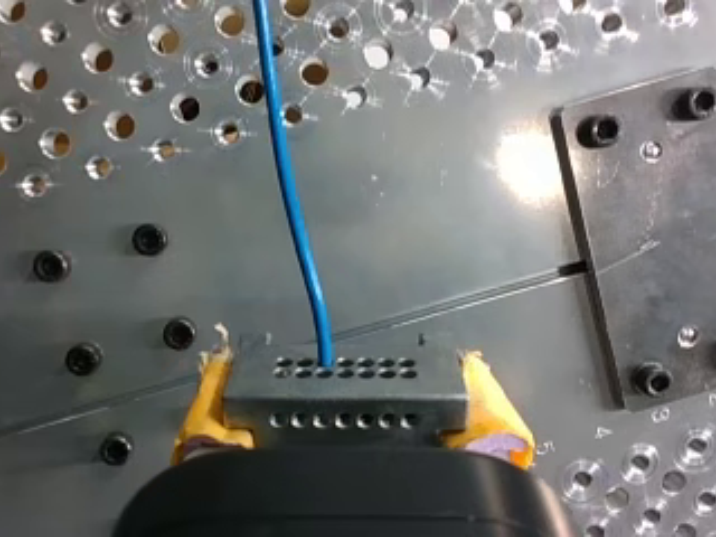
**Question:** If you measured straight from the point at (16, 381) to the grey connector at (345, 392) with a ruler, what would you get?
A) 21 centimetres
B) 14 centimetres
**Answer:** B)

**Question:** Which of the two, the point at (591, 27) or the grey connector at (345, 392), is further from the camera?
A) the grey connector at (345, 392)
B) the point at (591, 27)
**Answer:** B)

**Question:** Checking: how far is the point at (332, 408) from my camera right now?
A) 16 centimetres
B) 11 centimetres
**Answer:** B)

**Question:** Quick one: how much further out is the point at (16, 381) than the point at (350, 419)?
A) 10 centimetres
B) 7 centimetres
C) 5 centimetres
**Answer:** A)

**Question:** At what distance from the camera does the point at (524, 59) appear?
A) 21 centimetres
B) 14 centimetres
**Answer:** A)

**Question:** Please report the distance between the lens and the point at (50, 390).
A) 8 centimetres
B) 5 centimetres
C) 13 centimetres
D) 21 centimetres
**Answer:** D)

